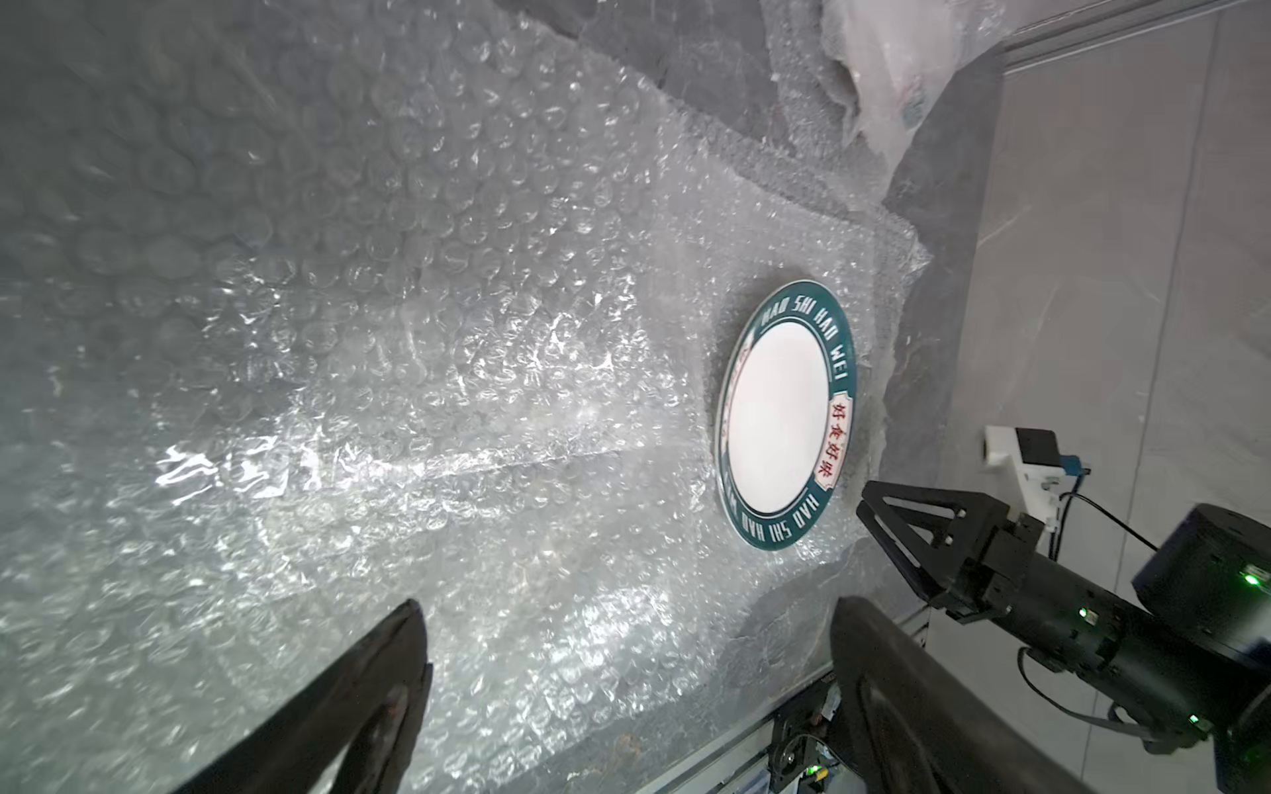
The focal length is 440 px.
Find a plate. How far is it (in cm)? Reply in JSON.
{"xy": [783, 417], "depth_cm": 32.7}
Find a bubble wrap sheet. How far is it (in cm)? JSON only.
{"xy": [390, 266], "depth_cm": 15.6}
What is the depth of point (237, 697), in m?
0.144
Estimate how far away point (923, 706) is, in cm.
6.8
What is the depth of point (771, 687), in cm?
37.3
